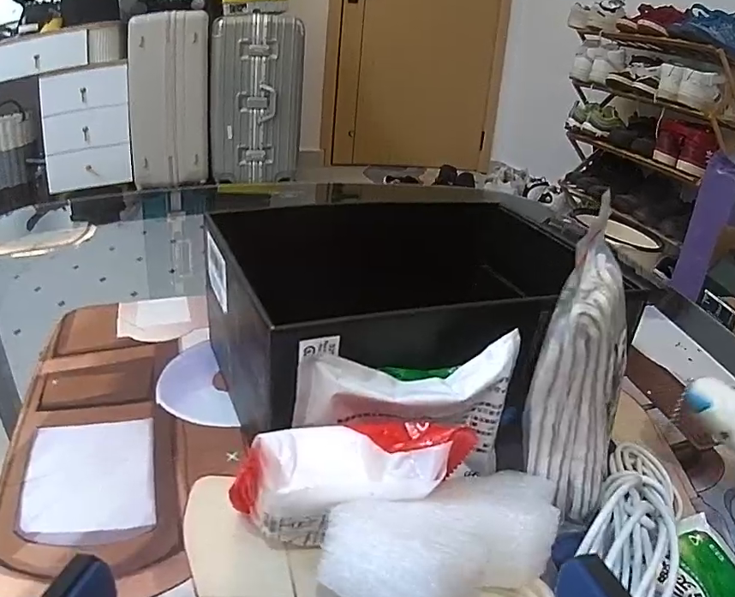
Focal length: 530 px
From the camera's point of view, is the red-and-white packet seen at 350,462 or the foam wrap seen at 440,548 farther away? the red-and-white packet
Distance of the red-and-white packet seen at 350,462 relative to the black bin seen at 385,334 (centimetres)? 4.2 centimetres
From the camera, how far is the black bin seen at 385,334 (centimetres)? 16.0 centimetres
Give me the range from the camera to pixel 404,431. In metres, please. 0.146 metres
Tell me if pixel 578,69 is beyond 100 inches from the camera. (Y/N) N
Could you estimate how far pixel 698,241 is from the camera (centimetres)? 133.3 centimetres
